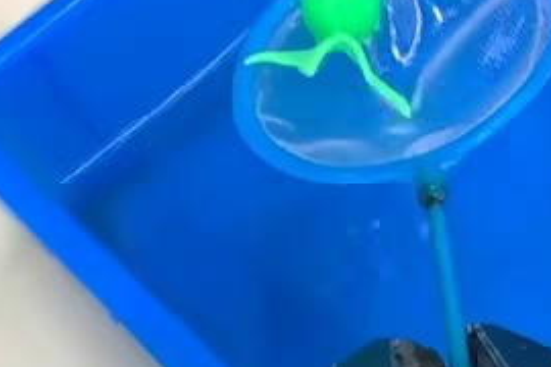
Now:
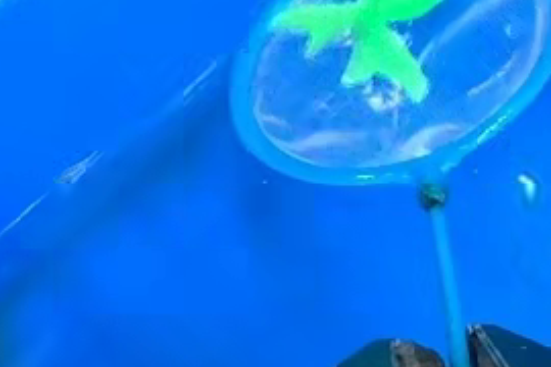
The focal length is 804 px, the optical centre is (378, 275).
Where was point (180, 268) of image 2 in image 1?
[248, 174]
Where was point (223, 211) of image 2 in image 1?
hidden
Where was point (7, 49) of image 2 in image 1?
[128, 5]
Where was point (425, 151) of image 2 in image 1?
moved
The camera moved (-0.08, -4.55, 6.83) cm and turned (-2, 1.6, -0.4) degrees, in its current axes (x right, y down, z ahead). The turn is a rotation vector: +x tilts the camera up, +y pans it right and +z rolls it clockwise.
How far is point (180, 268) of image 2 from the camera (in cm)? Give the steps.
Match in image 1: (248, 174)
Lens distortion: small
Corrected for the turn = (248, 174) rotated by (2, -1.6, 0.4) degrees = (225, 144)
Parallax in y = 144 - 268 = -124 px
Pixels from centre = 144 - 275 = -131 px
Depth = (focal length × move down - pixels from centre × move ahead) / parallax = (804 × (-4.55) - (-131) × 6.83) / (-124) = (-3658.2 - (-894.73)) / (-124) = -2763.47 / (-124) = 22.3 cm
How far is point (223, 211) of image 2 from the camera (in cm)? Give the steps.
Match in image 1: hidden, so can't triangulate
Depth ≈ 22.8 cm
